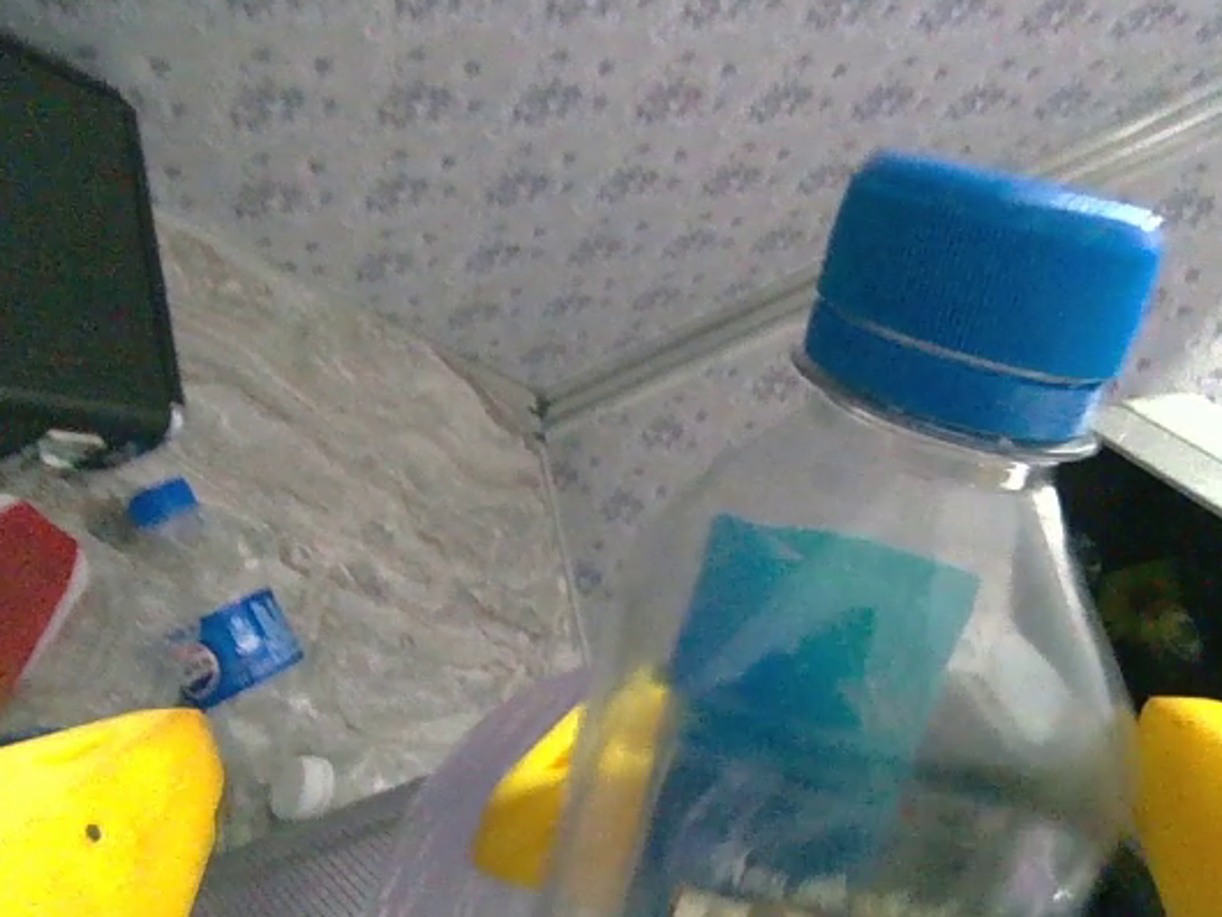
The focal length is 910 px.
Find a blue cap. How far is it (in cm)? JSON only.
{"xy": [982, 296], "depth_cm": 7.9}
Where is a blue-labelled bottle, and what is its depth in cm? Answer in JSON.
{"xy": [855, 747], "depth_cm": 8.4}
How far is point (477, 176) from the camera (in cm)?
65.2
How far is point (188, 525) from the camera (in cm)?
49.8
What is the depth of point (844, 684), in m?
0.084
